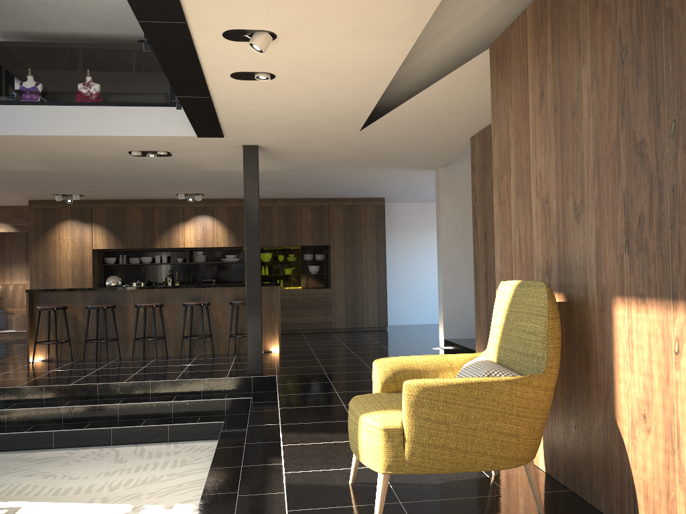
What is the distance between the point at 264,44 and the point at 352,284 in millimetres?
8482

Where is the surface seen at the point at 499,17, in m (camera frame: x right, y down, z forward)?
(1.15, -1.82, 4.37)

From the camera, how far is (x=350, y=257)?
1204 cm

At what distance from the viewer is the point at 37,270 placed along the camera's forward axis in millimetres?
11287

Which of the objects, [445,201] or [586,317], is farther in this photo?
[445,201]

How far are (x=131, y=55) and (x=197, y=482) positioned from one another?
27.5m

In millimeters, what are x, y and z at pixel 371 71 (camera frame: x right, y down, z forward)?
(218, -1478, 4541)

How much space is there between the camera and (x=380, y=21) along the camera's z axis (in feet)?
11.9

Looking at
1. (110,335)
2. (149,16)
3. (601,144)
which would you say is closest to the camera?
(601,144)

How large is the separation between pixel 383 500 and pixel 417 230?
10.7 meters

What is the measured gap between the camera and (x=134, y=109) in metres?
6.40

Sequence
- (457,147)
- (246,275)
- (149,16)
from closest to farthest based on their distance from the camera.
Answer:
(149,16) < (246,275) < (457,147)

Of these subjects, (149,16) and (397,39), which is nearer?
(149,16)

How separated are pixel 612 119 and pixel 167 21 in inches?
99.9

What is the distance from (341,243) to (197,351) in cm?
422

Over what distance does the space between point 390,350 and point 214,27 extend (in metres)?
6.02

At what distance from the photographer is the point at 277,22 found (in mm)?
3613

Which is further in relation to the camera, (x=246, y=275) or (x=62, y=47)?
(x=62, y=47)

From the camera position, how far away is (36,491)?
4793mm

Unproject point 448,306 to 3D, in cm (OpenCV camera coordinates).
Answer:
(156, 61, 879)

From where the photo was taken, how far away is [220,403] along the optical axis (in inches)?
255

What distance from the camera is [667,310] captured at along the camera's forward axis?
2.30m

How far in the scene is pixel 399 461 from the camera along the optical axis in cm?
262
